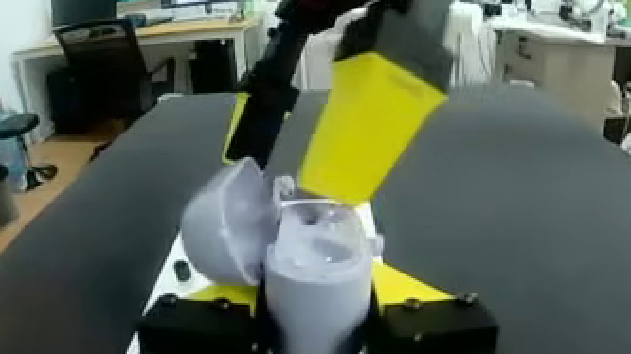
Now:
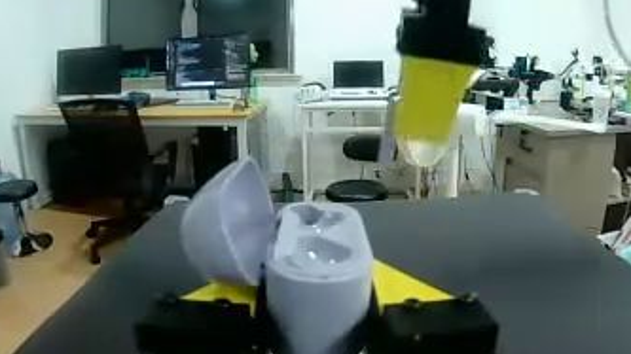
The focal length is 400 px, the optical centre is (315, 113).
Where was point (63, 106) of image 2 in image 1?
[60, 35]
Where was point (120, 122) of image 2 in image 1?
[117, 45]
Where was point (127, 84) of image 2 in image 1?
[123, 7]
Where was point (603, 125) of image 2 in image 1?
[602, 36]
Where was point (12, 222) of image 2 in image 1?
[16, 157]
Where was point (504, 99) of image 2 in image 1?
[503, 5]
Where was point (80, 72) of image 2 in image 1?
[74, 1]
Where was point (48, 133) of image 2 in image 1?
[46, 65]
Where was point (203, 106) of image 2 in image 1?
[200, 21]
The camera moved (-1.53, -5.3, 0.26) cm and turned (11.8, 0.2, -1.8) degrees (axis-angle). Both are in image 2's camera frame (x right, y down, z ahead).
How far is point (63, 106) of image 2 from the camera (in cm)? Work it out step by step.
Match in image 1: (60, 35)
Lens distortion: too large to triangulate
Depth ≈ 168.6 cm
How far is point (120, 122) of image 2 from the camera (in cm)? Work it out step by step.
Match in image 1: (117, 45)
Lens distortion: too large to triangulate
Depth ≈ 169.0 cm
